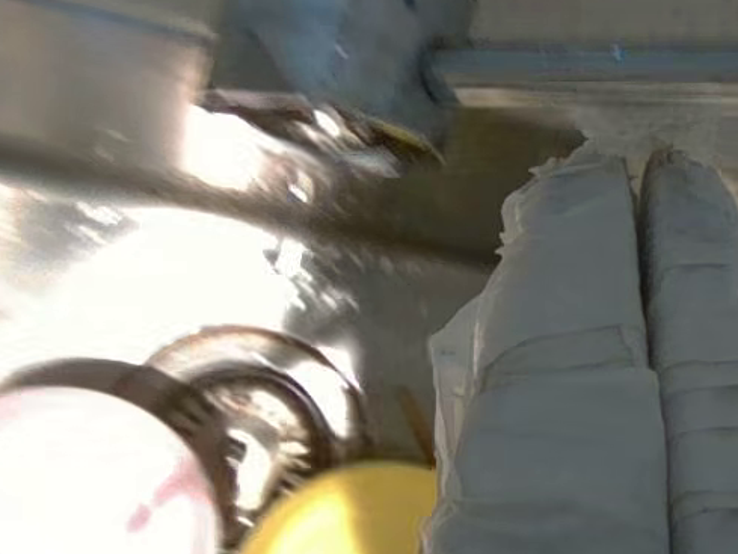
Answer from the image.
- Estimate the distance between the camera and the pink bowl at pixel 46,547. Answer in millimeters.
- 426 millimetres
- Looking at this photo, what's the depth of pixel 219,195 in millimeters?
- 430 millimetres
- Pixel 409,26 or pixel 36,536, which one's closer?
- pixel 409,26
- From the camera, how far is pixel 166,242 in millimeters?
- 445 millimetres
